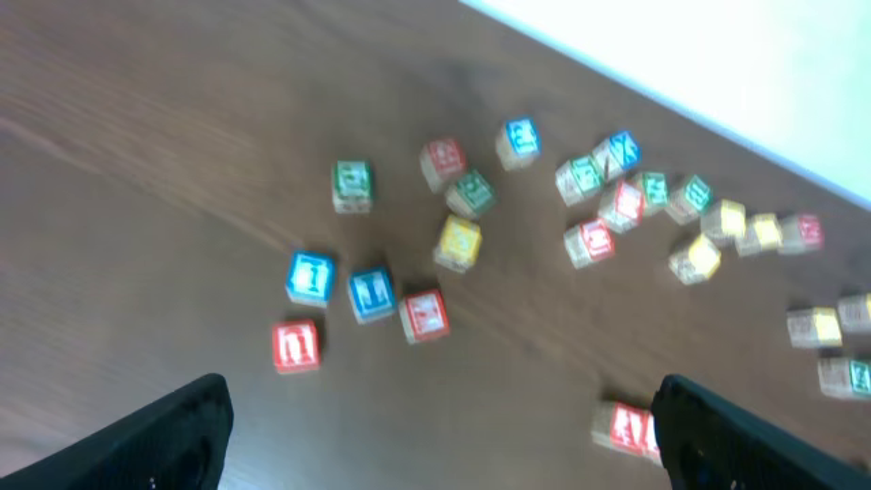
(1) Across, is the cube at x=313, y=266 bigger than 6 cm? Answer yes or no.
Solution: No.
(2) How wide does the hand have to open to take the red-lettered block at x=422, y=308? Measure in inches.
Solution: 1.4 in.
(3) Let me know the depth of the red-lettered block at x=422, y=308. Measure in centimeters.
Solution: 35.3 cm.
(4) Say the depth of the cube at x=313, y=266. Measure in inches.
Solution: 13.5 in.
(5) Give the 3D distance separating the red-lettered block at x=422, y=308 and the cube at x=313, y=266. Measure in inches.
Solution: 3.6 in.
